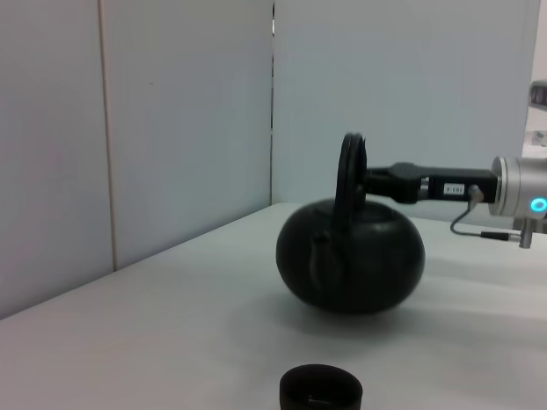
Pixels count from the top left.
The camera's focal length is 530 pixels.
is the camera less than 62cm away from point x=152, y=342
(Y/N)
Y
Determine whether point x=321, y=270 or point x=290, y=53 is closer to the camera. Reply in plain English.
Point x=321, y=270 is closer.
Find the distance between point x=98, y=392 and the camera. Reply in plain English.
Somewhere near 37.3cm.
